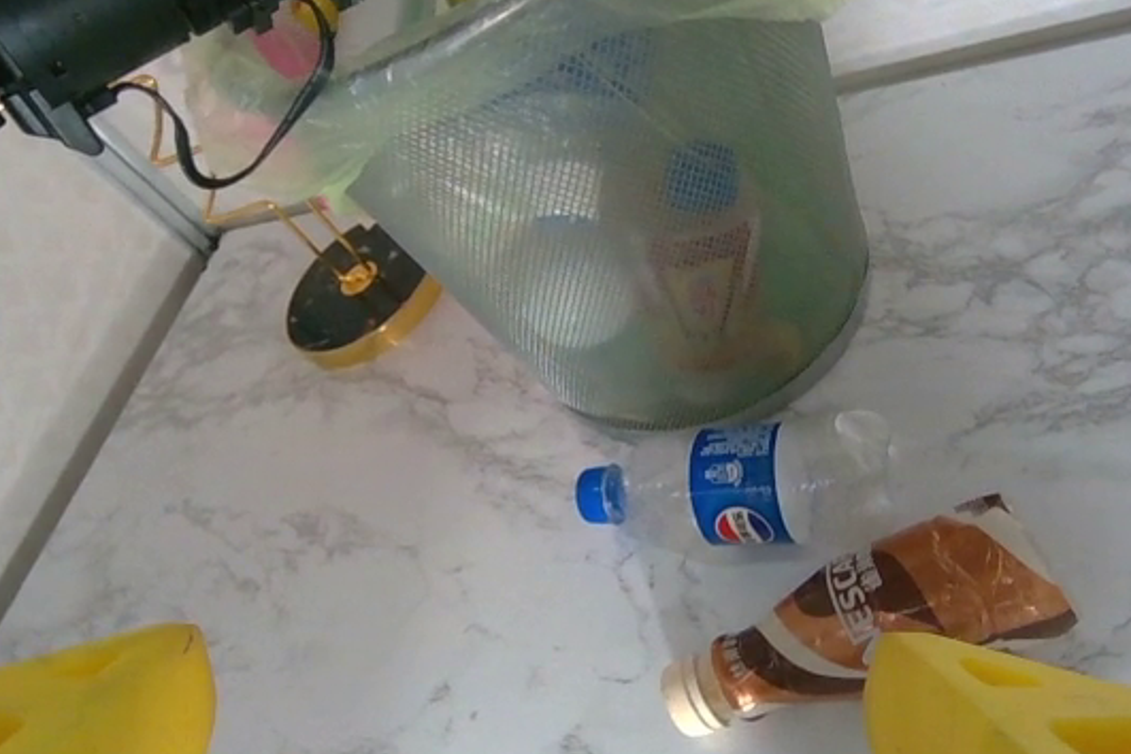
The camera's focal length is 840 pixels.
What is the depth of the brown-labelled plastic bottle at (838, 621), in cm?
33.9
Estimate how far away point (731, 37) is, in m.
0.303
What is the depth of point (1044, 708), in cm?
7.1
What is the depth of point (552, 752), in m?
0.406
